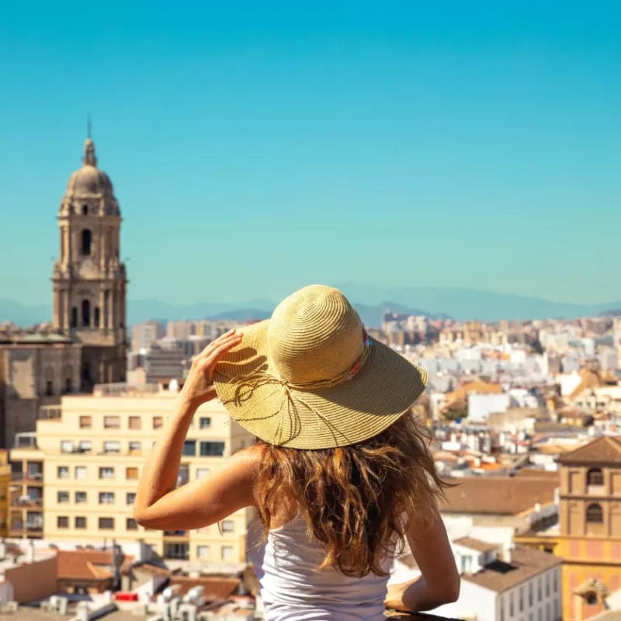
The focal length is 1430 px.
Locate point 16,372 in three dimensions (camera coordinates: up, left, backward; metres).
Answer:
(-2.26, 10.75, -52.50)

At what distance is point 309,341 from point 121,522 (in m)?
27.8

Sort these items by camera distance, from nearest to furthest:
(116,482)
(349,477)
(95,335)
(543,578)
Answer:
1. (349,477)
2. (543,578)
3. (116,482)
4. (95,335)

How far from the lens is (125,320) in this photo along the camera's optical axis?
62.6 metres

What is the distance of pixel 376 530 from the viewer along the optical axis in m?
3.16

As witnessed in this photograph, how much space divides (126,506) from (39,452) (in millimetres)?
2998

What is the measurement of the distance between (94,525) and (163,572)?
625 centimetres

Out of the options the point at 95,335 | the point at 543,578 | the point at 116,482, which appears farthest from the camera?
the point at 95,335

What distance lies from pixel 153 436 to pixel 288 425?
90.3 ft

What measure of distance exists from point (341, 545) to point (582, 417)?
205ft

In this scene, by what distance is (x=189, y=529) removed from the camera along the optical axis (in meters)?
3.21

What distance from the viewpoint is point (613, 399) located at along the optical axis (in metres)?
78.0

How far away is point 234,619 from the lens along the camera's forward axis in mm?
18328

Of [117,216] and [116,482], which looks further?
[117,216]

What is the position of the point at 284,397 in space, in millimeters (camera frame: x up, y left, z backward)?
(-194, 58, -3186)

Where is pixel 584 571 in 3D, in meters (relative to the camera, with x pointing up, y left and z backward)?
(-4.91, -5.15, -27.00)

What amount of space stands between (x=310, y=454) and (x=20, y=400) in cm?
4999

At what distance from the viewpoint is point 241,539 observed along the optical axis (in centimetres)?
2800

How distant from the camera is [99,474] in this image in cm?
3077

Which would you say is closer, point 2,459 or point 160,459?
point 160,459

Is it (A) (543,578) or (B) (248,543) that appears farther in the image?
(A) (543,578)

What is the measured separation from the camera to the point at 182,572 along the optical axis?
25609 mm

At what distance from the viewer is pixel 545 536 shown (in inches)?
1102
